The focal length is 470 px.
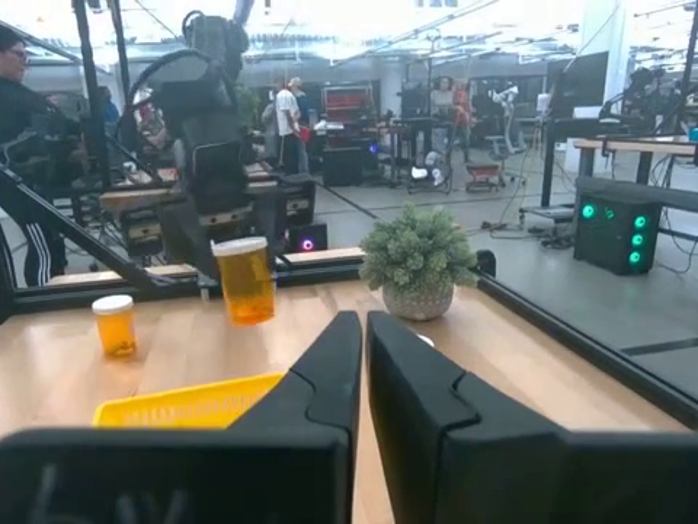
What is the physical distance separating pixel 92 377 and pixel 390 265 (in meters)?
0.36

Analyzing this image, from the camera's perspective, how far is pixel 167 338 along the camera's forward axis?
22.55 inches

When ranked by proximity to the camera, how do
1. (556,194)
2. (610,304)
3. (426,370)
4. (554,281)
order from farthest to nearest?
(556,194) → (554,281) → (610,304) → (426,370)

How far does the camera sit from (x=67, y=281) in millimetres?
719

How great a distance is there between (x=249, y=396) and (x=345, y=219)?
3516 millimetres

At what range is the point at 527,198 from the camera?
4.68 metres

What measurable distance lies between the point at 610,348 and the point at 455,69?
4.77m

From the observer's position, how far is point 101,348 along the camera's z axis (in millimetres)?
549

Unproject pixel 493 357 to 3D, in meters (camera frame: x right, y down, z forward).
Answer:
(0.157, 0.104, 0.524)

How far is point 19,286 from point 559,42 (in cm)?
524.9

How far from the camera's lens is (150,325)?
2.003 feet

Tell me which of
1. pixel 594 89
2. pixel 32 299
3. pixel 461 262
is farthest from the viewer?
pixel 594 89

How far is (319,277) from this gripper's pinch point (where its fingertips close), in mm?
650

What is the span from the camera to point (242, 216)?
1.455ft

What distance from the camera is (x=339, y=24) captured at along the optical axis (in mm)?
4542

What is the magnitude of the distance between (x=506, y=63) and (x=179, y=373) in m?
5.04

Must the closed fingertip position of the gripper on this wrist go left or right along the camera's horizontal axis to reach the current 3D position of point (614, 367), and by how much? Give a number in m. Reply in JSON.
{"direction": "right", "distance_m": 0.261}

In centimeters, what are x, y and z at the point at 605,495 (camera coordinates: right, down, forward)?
(1.9, 1.7, 3.5)

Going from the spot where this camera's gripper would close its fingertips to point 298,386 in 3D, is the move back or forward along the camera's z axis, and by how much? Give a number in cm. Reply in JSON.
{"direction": "back", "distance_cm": 4.1}

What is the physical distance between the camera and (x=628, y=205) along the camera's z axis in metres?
3.32

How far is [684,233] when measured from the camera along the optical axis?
11.456 feet

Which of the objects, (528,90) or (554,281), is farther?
(528,90)

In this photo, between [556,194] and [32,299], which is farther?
[556,194]

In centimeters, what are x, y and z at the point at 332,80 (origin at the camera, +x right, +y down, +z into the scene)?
(-17.6, -182.1, 467.2)

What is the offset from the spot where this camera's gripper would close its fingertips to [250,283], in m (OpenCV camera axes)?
(-0.083, 0.000, 0.270)

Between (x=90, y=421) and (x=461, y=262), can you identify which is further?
(x=461, y=262)

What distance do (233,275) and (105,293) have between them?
0.41 meters
